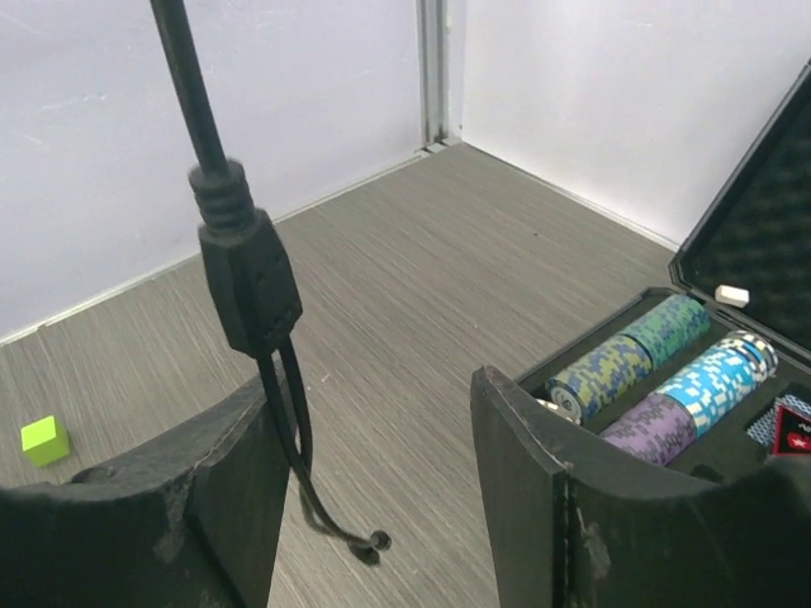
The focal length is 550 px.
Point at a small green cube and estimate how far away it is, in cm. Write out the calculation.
Pixel: (46, 443)
Opposite edges: (36, 422), (53, 461)
Size in pixels = sqrt((53 - 36)^2 + (461 - 422)^2) = 43 px
Real size: about 3.4 cm
Depth = focal length * real size / size in pixels = 550 * 3.4 / 43 = 43.5 cm
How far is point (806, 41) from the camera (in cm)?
42.5
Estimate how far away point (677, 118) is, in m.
0.533
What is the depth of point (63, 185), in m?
0.577
